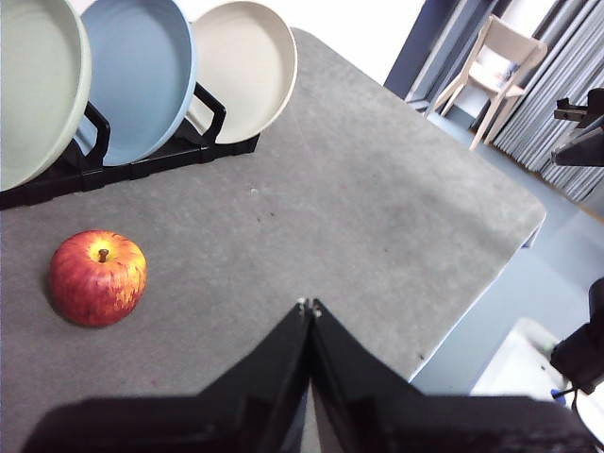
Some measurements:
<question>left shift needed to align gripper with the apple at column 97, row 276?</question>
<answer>yes</answer>
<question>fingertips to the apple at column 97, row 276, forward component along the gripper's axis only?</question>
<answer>187 millimetres</answer>
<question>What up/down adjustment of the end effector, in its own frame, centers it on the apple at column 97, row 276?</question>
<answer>down 82 millimetres</answer>
